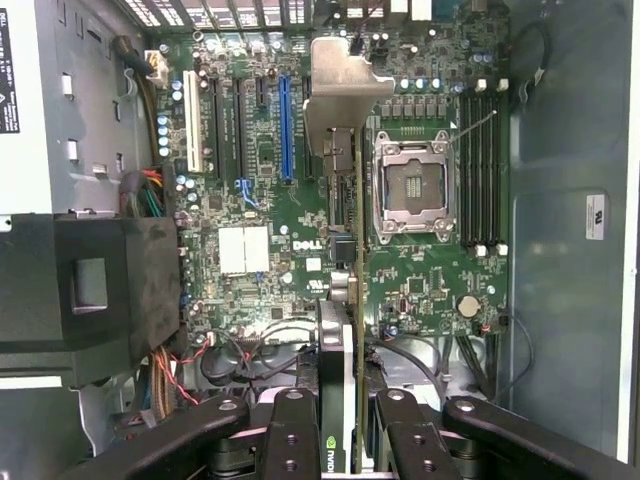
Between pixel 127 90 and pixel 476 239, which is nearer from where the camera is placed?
pixel 127 90

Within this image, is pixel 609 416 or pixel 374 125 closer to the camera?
pixel 609 416

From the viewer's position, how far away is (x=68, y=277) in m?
0.220

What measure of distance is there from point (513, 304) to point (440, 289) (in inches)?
2.75

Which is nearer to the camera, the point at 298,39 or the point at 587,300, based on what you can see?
the point at 587,300

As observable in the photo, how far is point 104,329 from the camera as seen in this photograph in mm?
236

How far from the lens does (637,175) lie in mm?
219

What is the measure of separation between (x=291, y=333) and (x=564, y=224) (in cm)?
24.5

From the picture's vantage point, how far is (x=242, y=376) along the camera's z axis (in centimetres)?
33.7

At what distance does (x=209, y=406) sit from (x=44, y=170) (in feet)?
0.609

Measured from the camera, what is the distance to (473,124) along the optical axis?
36.0cm

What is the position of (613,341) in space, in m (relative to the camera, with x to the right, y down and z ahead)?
(0.179, 0.059, 0.236)

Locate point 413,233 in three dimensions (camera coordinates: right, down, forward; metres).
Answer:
(0.088, -0.010, 0.368)

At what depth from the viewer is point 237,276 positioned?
1.193ft

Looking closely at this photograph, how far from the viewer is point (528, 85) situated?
33.4 centimetres

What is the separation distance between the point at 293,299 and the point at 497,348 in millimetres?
211

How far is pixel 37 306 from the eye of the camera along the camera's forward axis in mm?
215

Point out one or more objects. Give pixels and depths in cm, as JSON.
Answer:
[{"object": "motherboard", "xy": [261, 251], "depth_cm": 35.7}, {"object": "CPU socket", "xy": [415, 184], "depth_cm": 36.1}]
